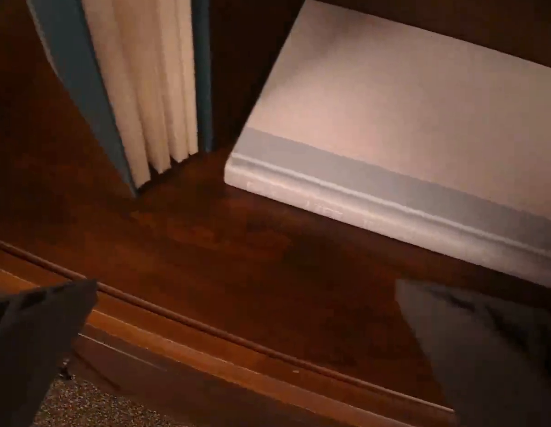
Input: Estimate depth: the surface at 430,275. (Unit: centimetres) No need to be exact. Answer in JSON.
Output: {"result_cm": 27}
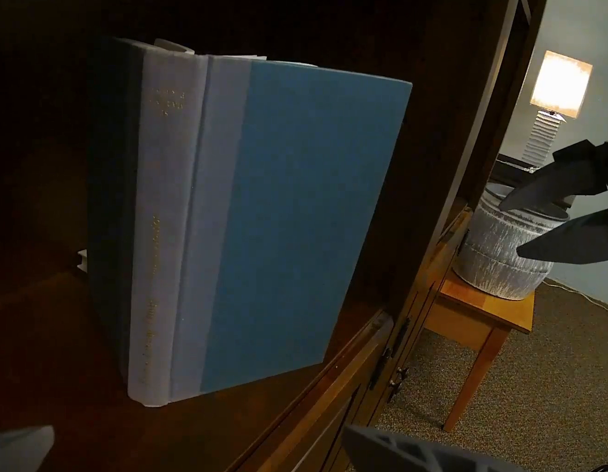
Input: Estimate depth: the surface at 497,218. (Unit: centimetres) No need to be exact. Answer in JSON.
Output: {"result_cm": 135}
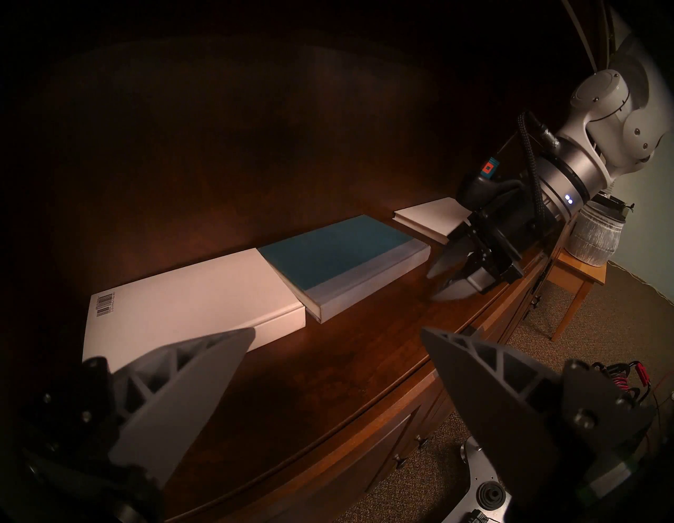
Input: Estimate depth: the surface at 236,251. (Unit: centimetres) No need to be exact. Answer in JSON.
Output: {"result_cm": 39}
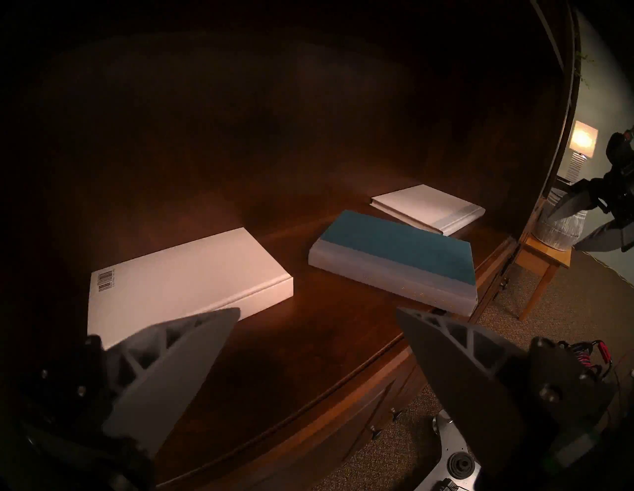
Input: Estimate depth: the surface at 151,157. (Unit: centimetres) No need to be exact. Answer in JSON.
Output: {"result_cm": 27}
